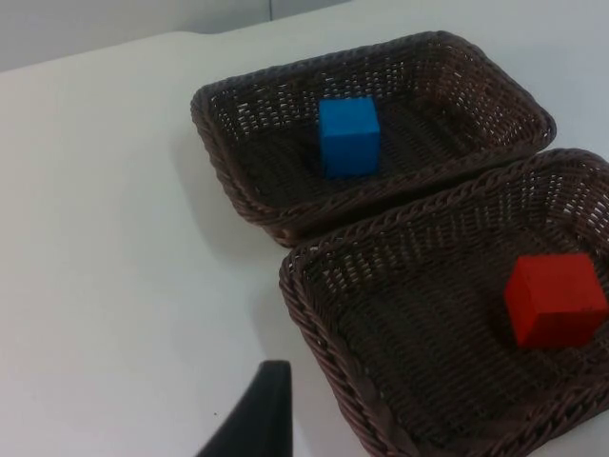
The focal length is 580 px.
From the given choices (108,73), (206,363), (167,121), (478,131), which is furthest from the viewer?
(108,73)

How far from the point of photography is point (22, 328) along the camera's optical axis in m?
0.456

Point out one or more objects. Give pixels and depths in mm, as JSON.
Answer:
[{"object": "blue cube", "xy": [348, 136], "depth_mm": 504}, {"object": "red cube", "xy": [556, 299], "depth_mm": 400}]

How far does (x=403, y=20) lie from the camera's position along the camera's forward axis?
29.65 inches

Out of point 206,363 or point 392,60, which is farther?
point 392,60

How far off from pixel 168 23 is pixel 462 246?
47.3 centimetres

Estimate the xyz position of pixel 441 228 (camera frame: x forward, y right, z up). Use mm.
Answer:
(469, 107, 8)

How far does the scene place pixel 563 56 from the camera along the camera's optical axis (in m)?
0.696

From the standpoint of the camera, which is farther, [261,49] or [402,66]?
[261,49]

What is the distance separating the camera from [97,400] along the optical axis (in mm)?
417

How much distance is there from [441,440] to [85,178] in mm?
399

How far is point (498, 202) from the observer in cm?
48.2

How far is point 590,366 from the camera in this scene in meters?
0.423

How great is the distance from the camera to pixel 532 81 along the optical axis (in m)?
0.663

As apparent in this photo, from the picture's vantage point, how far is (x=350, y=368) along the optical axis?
369 mm

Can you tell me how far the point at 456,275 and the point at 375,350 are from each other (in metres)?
0.099

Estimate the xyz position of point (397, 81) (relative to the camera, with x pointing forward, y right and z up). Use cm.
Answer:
(60.6, 9.2, 16.3)

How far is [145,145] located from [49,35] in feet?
0.675
